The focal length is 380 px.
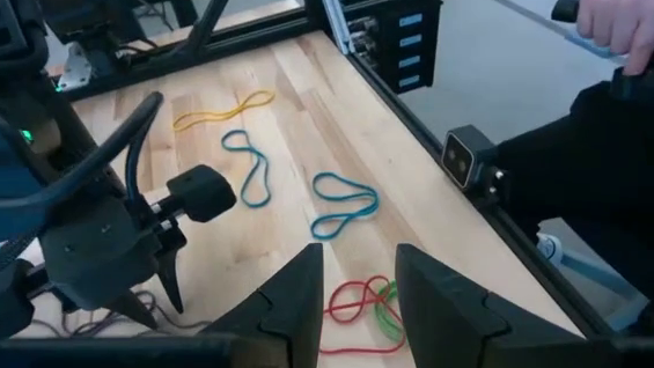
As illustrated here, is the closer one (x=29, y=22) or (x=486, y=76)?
(x=29, y=22)

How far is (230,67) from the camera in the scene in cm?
61.2

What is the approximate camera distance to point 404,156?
16.32 inches

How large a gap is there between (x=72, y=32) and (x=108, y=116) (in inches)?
4.94

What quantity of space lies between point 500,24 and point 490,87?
688mm

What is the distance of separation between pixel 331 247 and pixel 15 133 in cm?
24.4

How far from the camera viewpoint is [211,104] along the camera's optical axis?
0.542m

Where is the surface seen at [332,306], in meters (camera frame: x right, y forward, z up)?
(0.005, 0.304, -0.100)

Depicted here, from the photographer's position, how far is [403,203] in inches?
14.56

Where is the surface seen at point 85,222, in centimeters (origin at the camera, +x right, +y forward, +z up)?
(-14.4, 22.1, -2.3)

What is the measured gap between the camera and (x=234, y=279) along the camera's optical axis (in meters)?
0.334

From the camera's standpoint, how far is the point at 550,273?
11.66 inches

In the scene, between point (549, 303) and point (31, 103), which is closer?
point (31, 103)

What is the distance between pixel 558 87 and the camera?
1.761 m

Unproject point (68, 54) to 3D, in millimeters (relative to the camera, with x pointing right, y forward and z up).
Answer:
(-447, 648, 223)

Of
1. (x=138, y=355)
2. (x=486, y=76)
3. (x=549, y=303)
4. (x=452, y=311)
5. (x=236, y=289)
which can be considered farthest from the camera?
(x=486, y=76)

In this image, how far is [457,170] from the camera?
36.1 centimetres

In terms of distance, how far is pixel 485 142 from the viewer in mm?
334

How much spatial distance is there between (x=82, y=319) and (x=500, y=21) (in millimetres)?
2565

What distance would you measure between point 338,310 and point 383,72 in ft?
1.877

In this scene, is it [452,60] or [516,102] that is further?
[452,60]

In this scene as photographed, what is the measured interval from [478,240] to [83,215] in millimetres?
301

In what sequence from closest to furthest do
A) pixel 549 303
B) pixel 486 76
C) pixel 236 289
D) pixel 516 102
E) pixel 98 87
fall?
pixel 549 303, pixel 236 289, pixel 98 87, pixel 516 102, pixel 486 76
